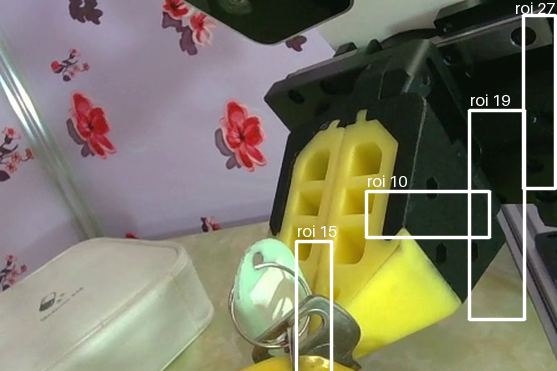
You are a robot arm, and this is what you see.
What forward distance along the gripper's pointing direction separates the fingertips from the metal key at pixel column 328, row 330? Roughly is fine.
Around 1 cm forward.

